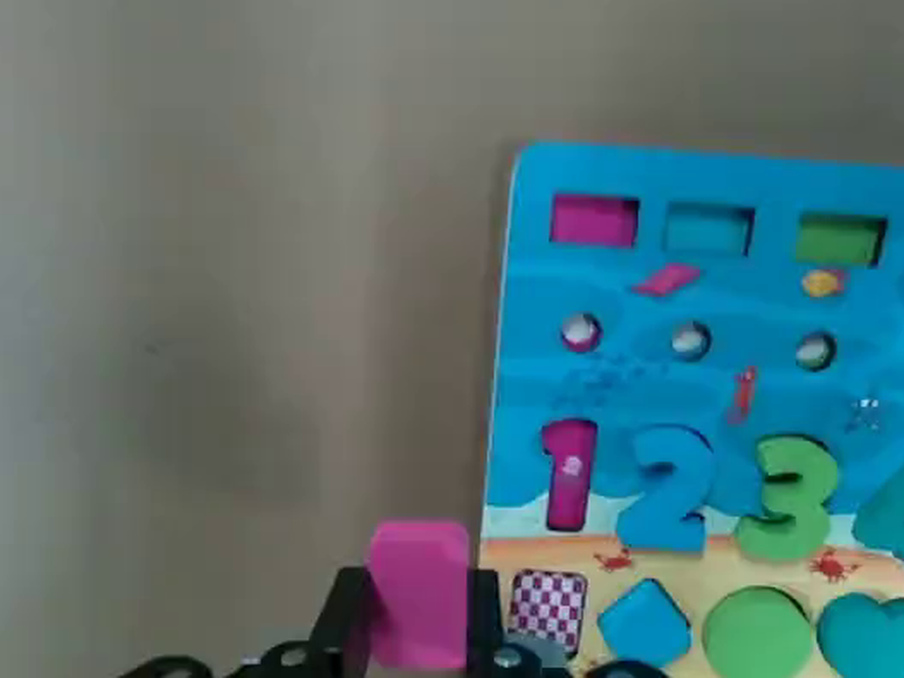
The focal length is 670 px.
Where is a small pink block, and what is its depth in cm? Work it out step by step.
Location: (415, 593)
Opposite edges: (417, 520), (417, 670)
Size in the image = 670 - 520 = 150 px
Real size: about 3.5 cm
Distance = focal length * real size / size in the image = 670 * 3.5 / 150 = 15.6 cm
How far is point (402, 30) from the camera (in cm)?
18.4
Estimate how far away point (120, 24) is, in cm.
18.7
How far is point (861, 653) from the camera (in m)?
0.215
